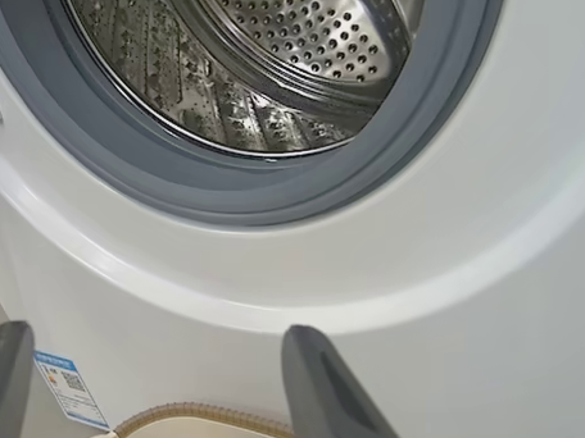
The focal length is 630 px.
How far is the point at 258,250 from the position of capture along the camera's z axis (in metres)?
0.431

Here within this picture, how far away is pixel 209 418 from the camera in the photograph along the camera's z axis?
495 mm

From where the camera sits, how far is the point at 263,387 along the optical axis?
0.480m

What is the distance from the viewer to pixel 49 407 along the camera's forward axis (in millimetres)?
691

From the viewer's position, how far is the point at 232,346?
46.8 cm

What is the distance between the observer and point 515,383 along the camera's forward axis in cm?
38.5

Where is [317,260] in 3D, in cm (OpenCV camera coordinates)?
(1.3, 2.7, 41.7)

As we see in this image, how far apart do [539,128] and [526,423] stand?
179 mm

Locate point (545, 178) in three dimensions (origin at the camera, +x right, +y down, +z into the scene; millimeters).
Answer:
(112, -18, 325)

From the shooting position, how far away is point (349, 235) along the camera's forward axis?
39.6 centimetres

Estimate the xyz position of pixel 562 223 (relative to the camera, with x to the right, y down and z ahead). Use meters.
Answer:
(0.117, 0.003, 0.320)

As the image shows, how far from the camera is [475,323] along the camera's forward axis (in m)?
0.371

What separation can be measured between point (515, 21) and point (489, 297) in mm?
140

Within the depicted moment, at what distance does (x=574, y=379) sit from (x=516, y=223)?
0.094m

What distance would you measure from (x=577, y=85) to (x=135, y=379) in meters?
0.416

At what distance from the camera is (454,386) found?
0.404 metres

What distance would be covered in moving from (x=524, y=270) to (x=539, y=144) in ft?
0.206
